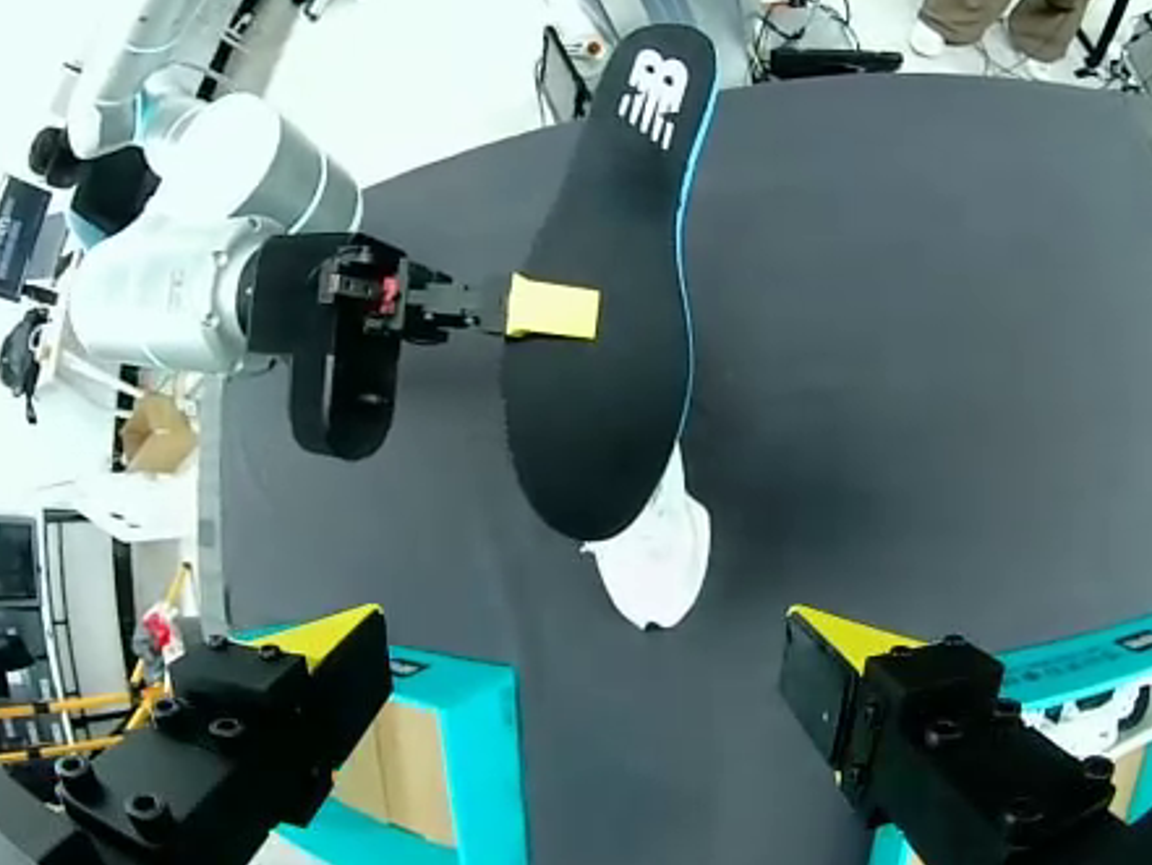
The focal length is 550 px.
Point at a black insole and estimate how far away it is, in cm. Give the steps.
Position in the image: (596, 408)
Opposite edges: (522, 274), (684, 287)
Apparent size = √((684 - 522)² + (287 - 274)²) = 163 px
True size ≈ 7.6 cm
Distance = focal length · true size / apparent size = 550 · 7.6 / 163 = 25.6 cm
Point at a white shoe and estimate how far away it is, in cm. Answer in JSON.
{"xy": [654, 565], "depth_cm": 47.5}
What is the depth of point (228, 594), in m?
0.753
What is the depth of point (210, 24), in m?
2.447
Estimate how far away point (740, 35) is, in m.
0.833
